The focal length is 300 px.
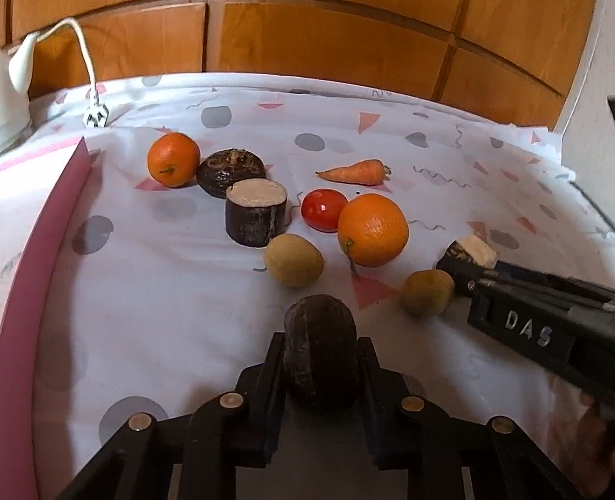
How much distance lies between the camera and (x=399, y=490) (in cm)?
8.1

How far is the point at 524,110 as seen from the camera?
0.481 m

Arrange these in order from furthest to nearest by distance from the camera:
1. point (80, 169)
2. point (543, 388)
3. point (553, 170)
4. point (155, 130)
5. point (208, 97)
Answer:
point (553, 170), point (208, 97), point (155, 130), point (80, 169), point (543, 388)

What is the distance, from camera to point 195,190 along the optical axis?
198mm

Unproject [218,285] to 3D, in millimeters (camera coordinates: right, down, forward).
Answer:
(-43, 17, 142)

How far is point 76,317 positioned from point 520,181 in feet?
1.584

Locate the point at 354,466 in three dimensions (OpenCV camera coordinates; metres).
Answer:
(0.016, 0.078, 0.088)

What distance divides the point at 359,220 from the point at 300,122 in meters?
0.187

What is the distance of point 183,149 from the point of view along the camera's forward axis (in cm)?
18.4

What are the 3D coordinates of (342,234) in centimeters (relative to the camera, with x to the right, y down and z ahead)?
(1.9, -0.8, 16.4)

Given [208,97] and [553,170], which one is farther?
[553,170]

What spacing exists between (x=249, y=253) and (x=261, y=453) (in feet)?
0.372

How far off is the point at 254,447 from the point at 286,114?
0.966ft

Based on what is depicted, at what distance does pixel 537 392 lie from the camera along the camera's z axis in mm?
115

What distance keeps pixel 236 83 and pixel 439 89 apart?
0.342 metres

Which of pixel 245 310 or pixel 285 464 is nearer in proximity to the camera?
pixel 285 464

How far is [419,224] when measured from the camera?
0.702 feet

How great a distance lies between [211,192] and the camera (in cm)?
19.4

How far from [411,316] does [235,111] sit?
0.250 meters

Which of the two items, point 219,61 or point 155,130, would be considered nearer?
point 155,130

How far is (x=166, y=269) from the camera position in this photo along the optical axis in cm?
14.3

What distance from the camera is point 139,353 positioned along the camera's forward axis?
107mm

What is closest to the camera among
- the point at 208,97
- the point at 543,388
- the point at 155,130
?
the point at 543,388
